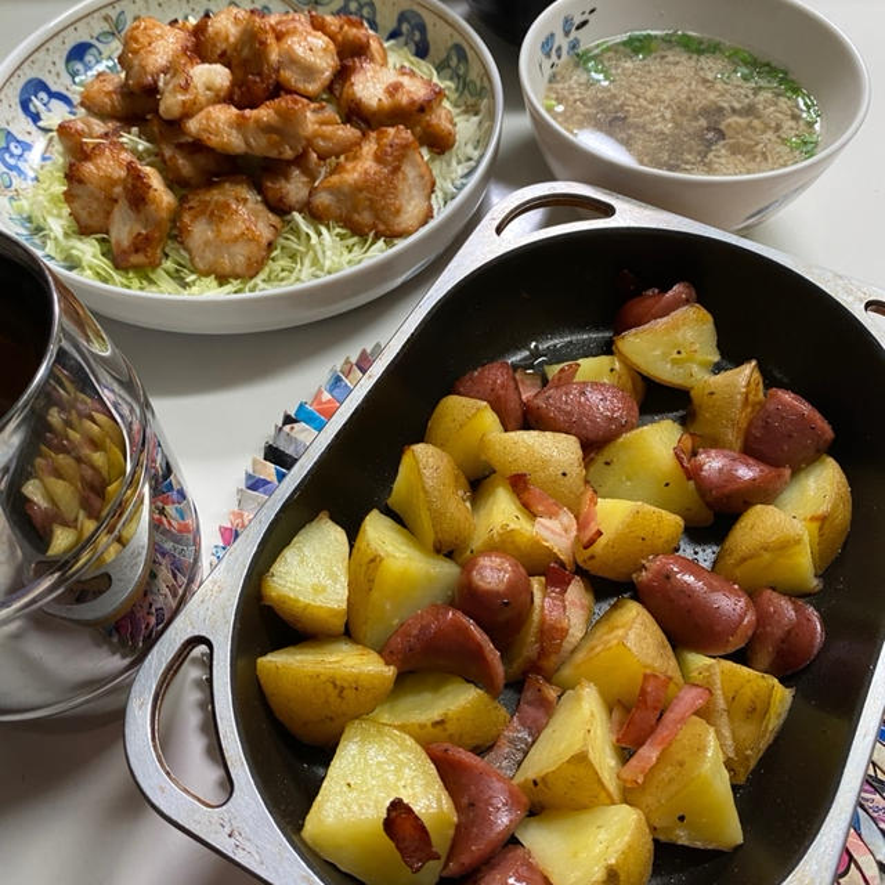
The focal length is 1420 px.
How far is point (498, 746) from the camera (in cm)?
47.1
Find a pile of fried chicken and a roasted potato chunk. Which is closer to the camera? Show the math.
Pile of fried chicken: pixel (250, 137), depth ≈ 58.5 cm
Roasted potato chunk: pixel (392, 580), depth ≈ 47.5 cm
Compare the depths: 47.5 < 58.5
Answer: roasted potato chunk
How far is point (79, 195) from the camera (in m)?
0.600
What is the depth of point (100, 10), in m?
0.672
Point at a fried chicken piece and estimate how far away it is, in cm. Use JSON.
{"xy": [274, 129], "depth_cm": 58.3}
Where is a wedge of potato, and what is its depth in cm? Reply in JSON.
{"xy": [443, 711], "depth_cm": 45.7}
